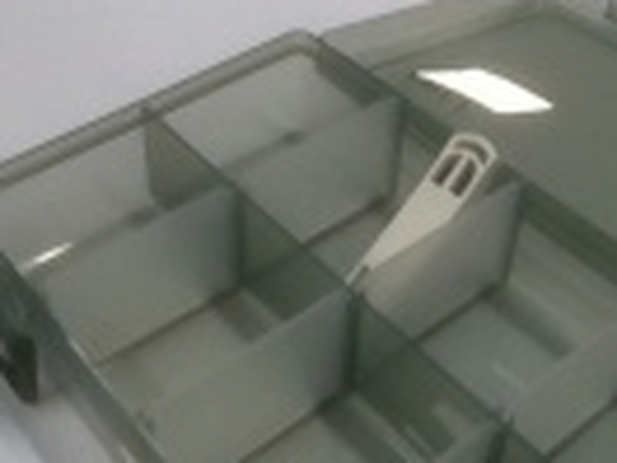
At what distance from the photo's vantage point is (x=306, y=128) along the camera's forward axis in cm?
36.0

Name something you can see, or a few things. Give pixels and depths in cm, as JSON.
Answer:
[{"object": "strip", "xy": [437, 198], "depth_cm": 28.8}, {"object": "box", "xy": [58, 212], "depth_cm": 30.7}]

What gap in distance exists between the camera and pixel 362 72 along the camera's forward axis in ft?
1.05

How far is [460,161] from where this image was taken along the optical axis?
0.952 ft

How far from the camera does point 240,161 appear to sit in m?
0.35

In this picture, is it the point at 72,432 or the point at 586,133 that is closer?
the point at 72,432

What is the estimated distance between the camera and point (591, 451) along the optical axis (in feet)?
0.90

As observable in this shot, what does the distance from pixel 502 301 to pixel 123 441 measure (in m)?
0.13

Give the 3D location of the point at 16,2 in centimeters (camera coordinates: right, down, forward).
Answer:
(-12.5, -9.8, 41.9)

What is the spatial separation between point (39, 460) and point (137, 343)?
4.3 cm

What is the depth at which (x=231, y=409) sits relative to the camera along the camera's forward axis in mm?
251

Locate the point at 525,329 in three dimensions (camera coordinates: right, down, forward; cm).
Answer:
(6.2, 2.7, 30.3)

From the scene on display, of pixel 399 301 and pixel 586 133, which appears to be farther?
pixel 586 133

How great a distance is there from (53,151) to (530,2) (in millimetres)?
211

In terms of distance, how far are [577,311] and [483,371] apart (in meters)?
0.04

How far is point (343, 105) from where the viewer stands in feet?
1.11

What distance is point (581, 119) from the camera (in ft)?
1.20
